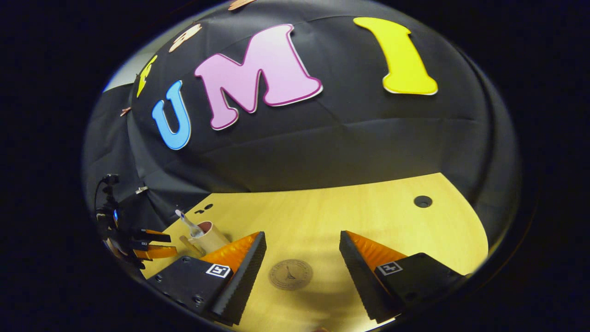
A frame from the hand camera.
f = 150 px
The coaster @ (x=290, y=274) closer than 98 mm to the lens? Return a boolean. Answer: false
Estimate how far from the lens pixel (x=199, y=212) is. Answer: about 561 mm
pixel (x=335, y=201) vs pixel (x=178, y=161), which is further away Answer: pixel (x=178, y=161)
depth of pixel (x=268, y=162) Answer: about 486 mm
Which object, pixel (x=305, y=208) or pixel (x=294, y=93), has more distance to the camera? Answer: pixel (x=305, y=208)
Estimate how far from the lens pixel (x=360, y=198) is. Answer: about 394 mm
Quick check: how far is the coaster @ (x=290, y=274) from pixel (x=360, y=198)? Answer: about 295 mm
